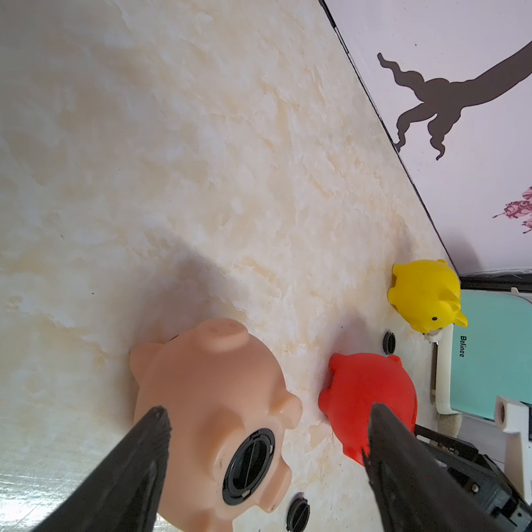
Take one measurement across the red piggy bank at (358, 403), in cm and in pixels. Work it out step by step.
True span ≈ 10.8 cm
Edge pixels: (329, 419), (409, 376)
Span in pixels = √((409 − 329)² + (419 − 376)²) = 91 px
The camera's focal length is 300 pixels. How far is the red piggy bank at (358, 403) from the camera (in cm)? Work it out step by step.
Depth = focal length × true span ÷ span in pixels = 300 × 10.8 ÷ 91 = 35.6 cm
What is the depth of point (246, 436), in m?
0.168
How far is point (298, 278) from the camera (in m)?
0.365
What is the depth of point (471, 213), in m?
0.721
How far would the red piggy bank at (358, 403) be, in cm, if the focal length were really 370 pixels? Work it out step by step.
Depth = focal length × true span ÷ span in pixels = 370 × 10.8 ÷ 91 = 43.9 cm
